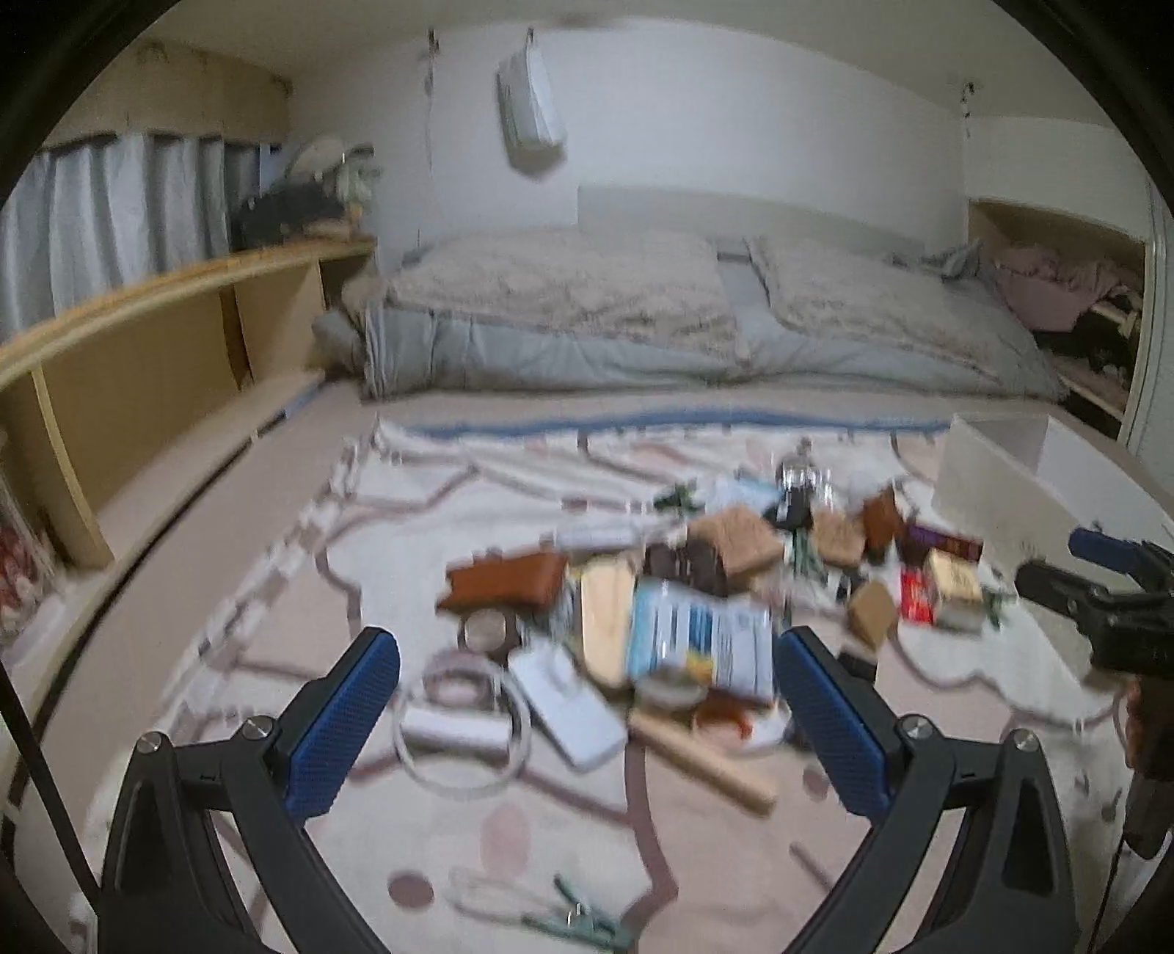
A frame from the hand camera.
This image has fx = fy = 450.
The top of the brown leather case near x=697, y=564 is 4.7 cm above the floor.
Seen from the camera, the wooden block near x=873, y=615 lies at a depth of 28.1 cm.
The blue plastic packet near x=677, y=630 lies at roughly 25.4 cm from the camera.
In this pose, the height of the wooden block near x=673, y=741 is 1.5 cm.
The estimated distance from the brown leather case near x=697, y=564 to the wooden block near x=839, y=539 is 17.1 cm.
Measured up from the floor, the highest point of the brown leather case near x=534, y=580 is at 3.3 cm.
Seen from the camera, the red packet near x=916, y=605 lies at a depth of 29.5 cm.
